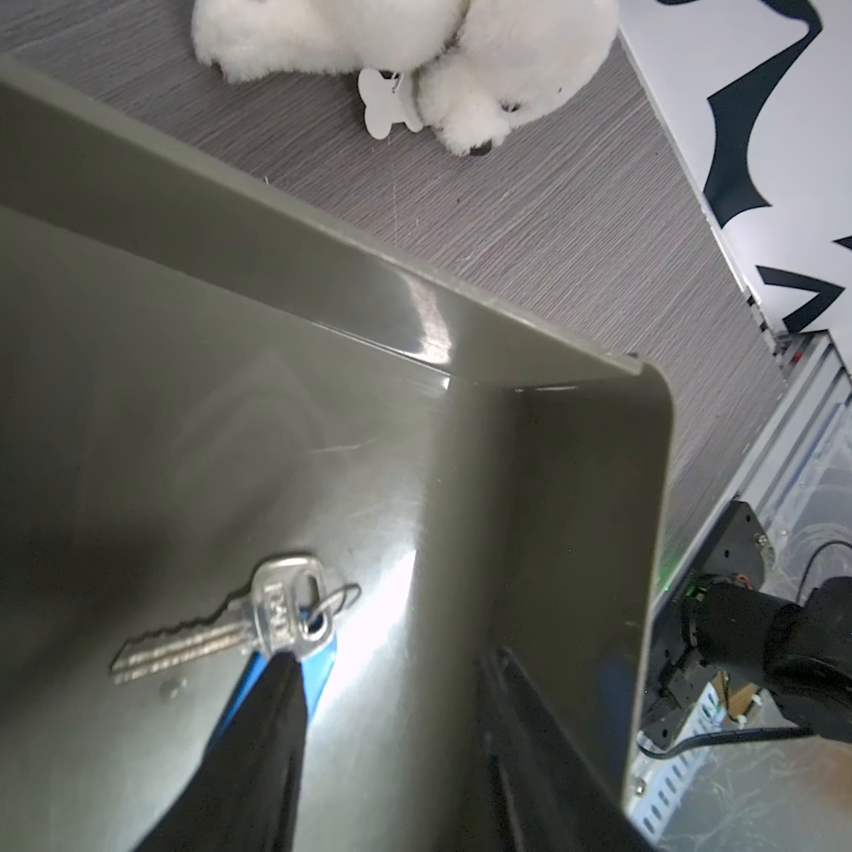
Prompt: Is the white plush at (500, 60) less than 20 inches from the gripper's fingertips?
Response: yes

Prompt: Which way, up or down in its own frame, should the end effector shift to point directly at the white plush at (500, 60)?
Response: up

